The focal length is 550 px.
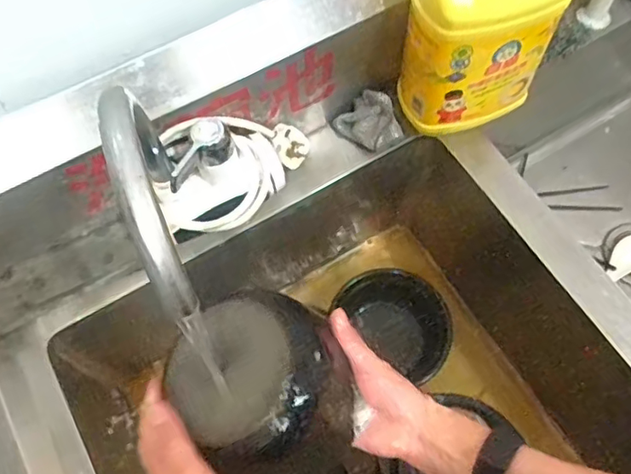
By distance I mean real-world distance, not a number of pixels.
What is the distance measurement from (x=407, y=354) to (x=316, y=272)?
0.20 metres

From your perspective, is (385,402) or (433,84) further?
(433,84)

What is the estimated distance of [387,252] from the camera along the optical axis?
901mm

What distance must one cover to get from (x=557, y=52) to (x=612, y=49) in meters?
0.30

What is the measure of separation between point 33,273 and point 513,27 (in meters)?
0.54

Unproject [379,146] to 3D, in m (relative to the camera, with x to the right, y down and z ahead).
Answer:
(0.077, -0.109, 0.664)

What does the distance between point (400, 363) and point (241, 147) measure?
0.41 metres

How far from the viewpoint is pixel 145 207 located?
32.1 centimetres

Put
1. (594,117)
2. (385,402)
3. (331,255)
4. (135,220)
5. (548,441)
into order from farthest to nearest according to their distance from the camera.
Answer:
(594,117), (331,255), (548,441), (385,402), (135,220)

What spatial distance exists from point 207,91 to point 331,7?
0.15 meters

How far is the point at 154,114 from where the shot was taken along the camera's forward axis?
1.655 ft

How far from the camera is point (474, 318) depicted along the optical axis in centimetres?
84.7

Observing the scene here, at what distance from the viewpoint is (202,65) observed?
0.52m

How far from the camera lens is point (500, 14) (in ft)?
1.69

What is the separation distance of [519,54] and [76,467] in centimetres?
59.8

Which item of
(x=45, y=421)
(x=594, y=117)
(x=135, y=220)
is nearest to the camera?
(x=135, y=220)

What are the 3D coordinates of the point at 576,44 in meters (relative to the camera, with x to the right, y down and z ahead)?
(0.347, -0.255, 0.733)

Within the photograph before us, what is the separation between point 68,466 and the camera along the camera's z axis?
0.52 m

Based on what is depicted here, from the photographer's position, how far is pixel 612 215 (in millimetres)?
1010

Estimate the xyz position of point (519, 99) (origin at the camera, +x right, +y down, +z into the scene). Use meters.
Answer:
(0.240, -0.162, 0.652)

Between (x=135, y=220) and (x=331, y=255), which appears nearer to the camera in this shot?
(x=135, y=220)

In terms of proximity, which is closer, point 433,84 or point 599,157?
point 433,84

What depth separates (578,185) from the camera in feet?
3.41
